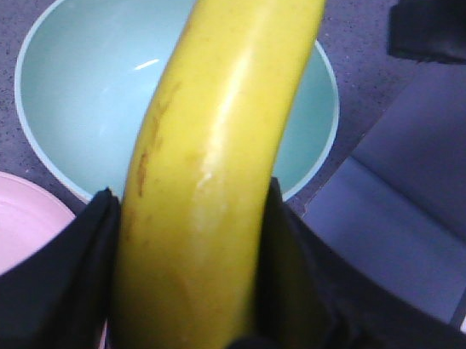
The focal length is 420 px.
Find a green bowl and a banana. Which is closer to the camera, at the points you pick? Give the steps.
Green bowl: at (95, 53), depth ≈ 31.7 cm
Banana: at (213, 128), depth ≈ 10.0 cm
Depths: 10.0 < 31.7
Closer to the camera: banana
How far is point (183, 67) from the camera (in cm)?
10.7
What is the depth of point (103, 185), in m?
0.278
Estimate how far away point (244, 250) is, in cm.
10.3
